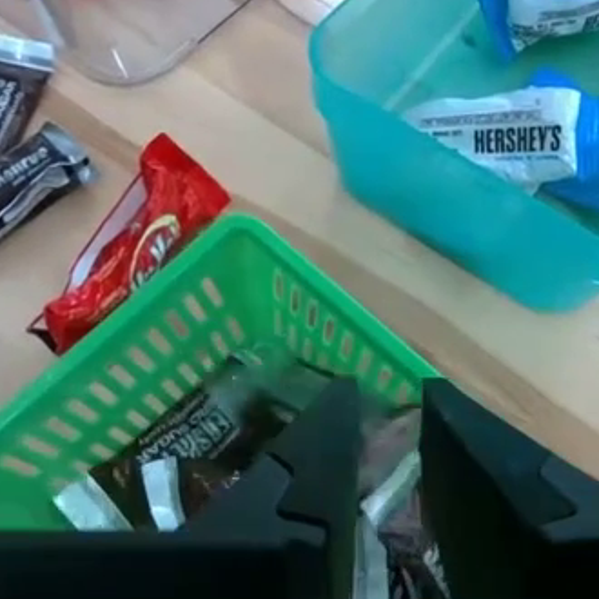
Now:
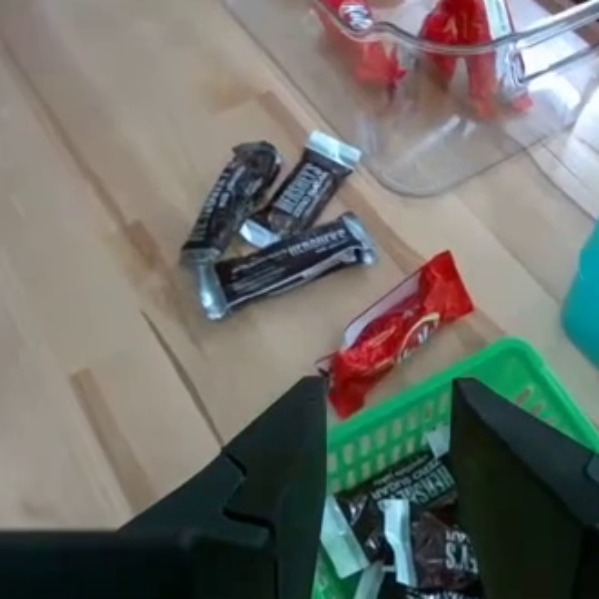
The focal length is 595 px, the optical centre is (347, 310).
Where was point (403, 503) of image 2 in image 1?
[168, 463]
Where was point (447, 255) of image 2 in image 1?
[164, 139]
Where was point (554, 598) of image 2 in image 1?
on the gripper
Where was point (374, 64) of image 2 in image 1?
out of view
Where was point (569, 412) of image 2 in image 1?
[318, 289]
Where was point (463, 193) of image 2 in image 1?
[198, 63]
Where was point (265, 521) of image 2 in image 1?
on the gripper
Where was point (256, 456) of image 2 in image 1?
on the gripper
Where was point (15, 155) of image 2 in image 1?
out of view
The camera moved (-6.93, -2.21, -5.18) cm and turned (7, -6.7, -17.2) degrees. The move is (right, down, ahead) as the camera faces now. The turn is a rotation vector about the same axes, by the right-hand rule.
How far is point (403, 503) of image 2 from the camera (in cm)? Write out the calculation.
Match in image 1: (168, 463)
Lens distortion: small
With the camera's turn undone = (168, 463) rotated by (-7, 6.7, 17.2) degrees = (188, 485)
Shift in x = 188 − 403 = -215 px
Pixels from centre = 188 − 347 = -159 px
Depth = (focal length × move right − pixels from centre × move ahead) ÷ shift = (595 × (-6.93) − (-159) × (-5.18)) ÷ (-215) = (-4123.35 − 823.62) ÷ (-215) = -4946.97 ÷ (-215) = 23.0 cm
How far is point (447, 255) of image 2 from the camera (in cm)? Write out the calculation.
Match in image 1: (164, 139)
Lens distortion: small
With the camera's turn undone = (164, 139) rotated by (-7, 6.7, 17.2) degrees = (286, 184)
Shift in x = 286 − 447 = -161 px
Pixels from centre = 286 − 347 = -61 px
Depth = (focal length × move right − pixels from centre × move ahead) ÷ shift = (595 × (-6.93) − (-61) × (-5.18)) ÷ (-161) = (-4123.35 − 315.98) ÷ (-161) = -4439.33 ÷ (-161) = 27.6 cm
